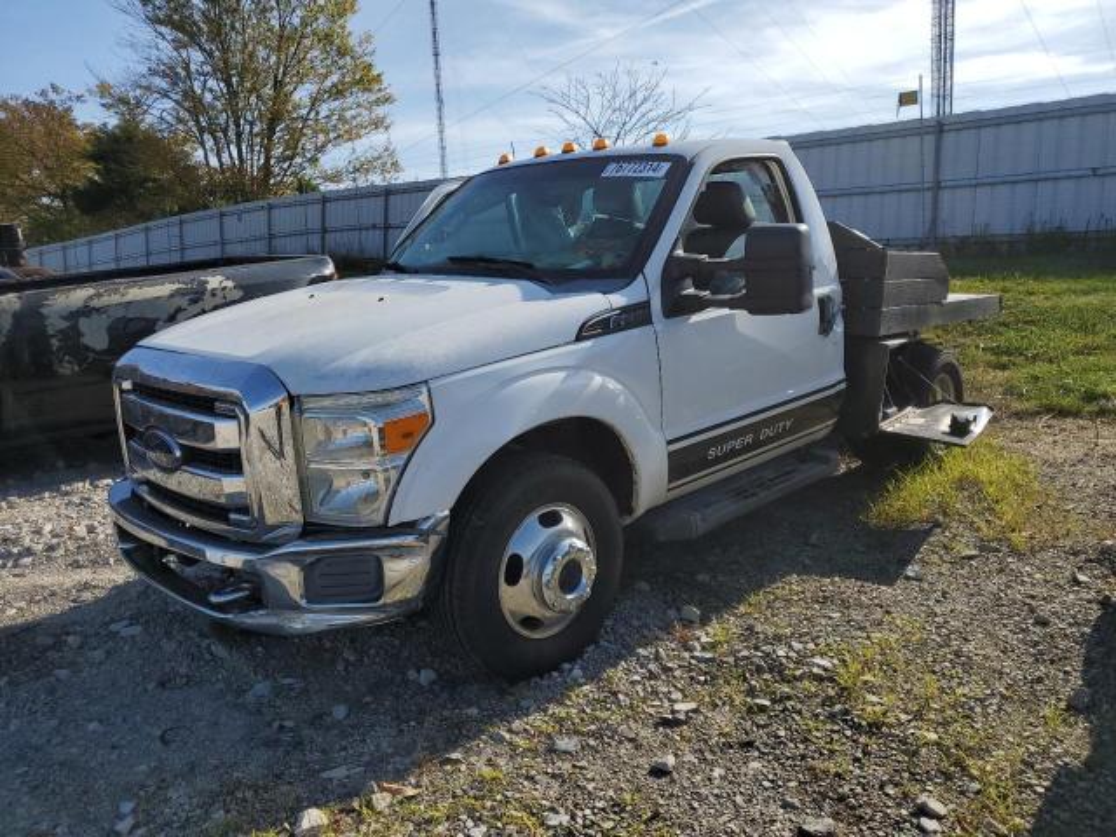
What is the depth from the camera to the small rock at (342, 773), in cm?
299.6
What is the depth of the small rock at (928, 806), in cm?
270.1
